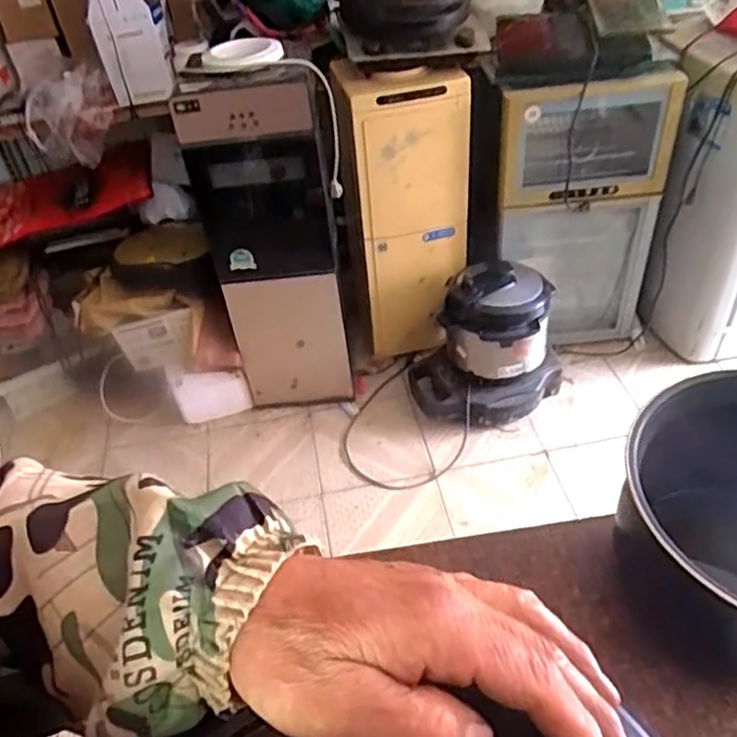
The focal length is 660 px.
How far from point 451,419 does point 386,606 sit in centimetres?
158.5

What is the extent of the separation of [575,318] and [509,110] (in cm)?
74.9

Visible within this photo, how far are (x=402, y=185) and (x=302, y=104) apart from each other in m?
0.398

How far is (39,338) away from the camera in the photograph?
1980mm

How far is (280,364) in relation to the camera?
185.5 centimetres

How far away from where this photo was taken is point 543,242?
2072mm

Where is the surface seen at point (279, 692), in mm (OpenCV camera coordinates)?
(-31, 112, 229)

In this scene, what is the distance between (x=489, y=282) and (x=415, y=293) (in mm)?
332

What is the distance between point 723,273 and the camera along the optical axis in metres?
1.835

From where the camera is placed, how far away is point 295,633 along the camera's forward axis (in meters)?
0.237

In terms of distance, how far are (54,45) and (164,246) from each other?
1.964ft

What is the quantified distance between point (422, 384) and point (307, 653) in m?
1.739

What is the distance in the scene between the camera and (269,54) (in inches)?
52.42

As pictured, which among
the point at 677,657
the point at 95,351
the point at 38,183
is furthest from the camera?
the point at 38,183

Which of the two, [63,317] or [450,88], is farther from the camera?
[63,317]

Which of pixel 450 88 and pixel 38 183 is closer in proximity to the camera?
pixel 450 88

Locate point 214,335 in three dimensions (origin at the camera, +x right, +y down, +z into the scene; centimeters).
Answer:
(-41.3, -8.9, 175.5)

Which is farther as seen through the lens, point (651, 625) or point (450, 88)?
point (450, 88)

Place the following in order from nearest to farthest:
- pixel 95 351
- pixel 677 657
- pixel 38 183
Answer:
pixel 677 657 < pixel 95 351 < pixel 38 183

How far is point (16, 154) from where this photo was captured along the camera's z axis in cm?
203.1

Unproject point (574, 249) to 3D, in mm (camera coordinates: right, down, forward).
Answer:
(630, -367, 2031)

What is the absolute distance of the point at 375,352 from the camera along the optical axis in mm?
2067

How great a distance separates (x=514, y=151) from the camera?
5.342 ft
